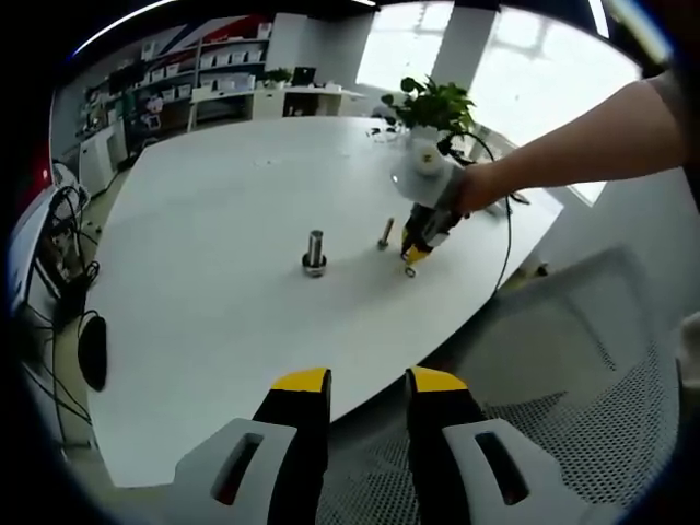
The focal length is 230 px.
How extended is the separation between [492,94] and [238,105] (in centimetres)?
485.2

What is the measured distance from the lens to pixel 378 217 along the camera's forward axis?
0.473 metres

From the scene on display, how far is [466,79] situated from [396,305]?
3.487 meters

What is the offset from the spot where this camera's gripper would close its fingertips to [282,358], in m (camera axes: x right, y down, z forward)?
(-0.092, 0.055, 0.118)

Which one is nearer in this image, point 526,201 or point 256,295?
point 256,295

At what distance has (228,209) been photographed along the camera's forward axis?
39.8 centimetres

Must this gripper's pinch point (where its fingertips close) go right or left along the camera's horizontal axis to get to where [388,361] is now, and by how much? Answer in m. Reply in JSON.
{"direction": "right", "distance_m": 0.033}

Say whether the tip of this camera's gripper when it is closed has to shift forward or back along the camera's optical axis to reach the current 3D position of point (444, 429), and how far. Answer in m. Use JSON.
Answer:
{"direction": "back", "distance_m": 0.067}

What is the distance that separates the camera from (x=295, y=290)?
310 mm

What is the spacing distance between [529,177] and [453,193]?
109 millimetres

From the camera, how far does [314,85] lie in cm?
295.0

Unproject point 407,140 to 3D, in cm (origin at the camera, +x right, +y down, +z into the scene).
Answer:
(20.4, -60.2, 97.4)

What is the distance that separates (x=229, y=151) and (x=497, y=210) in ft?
2.889

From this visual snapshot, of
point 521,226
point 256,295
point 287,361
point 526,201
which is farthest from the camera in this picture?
point 526,201

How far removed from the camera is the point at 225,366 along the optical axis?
0.215 meters

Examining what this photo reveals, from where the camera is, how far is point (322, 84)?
3038mm

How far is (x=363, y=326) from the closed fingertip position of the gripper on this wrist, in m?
0.173

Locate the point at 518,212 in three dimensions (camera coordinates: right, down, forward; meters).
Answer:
(0.598, -0.211, 0.738)

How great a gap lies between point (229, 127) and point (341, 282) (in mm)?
994

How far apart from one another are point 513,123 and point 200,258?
3207 millimetres

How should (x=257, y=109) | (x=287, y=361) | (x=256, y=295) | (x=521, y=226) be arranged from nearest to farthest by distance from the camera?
1. (x=287, y=361)
2. (x=256, y=295)
3. (x=521, y=226)
4. (x=257, y=109)

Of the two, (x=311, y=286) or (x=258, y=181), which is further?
(x=258, y=181)

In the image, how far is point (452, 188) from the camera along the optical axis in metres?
0.265

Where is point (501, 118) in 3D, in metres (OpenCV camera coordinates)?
(1.713, -1.857, 2.084)

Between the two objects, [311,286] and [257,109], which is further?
[257,109]

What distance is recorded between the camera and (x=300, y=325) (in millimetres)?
277

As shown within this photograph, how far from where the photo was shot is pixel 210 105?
10.743ft
